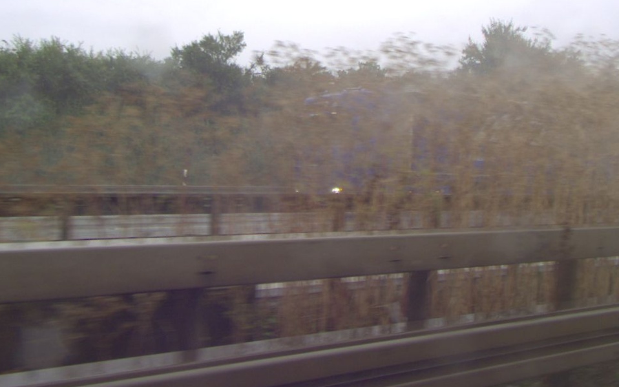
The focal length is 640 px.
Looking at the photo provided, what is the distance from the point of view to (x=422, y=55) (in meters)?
4.65

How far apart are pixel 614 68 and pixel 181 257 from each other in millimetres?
4383

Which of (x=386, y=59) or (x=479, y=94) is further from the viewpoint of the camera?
(x=386, y=59)

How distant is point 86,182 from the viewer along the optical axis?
4.84 m

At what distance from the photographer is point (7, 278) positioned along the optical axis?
2.09 meters

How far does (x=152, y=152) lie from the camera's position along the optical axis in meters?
4.86

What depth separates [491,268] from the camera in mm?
4057

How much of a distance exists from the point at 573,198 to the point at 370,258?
193 centimetres

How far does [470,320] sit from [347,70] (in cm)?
234

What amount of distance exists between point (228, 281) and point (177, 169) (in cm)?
261

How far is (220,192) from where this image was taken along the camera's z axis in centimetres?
522

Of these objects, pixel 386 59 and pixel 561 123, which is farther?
pixel 386 59

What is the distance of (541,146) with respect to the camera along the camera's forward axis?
407 cm

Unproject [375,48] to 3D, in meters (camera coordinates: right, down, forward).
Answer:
(0.49, -1.08, 4.96)

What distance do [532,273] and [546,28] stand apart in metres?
2.03

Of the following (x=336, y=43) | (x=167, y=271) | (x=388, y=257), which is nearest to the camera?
(x=167, y=271)

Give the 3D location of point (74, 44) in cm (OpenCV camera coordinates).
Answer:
(-1066, -649, 2784)

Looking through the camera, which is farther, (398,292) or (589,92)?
(589,92)

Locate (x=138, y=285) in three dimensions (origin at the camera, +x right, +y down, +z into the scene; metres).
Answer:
(-0.65, 0.34, 2.37)

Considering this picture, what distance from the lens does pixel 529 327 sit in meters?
3.35

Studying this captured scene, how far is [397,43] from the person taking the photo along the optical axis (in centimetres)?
494

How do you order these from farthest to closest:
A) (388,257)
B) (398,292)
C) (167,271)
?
(398,292) > (388,257) > (167,271)

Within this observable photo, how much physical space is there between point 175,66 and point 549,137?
9.04 ft
